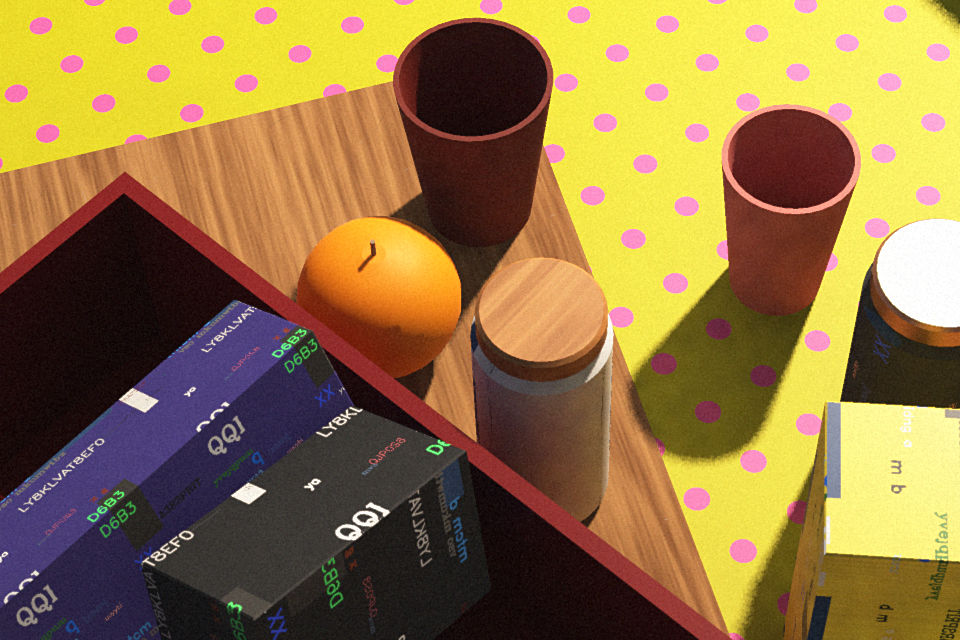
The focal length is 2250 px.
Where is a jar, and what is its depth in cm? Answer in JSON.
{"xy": [545, 379], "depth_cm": 97.1}
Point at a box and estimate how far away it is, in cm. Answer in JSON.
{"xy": [331, 544], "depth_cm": 87.2}
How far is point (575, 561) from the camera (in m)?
0.960
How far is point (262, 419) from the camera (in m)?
0.933
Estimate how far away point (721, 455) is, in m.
1.109
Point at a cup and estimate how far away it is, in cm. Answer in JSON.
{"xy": [475, 100], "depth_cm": 117.3}
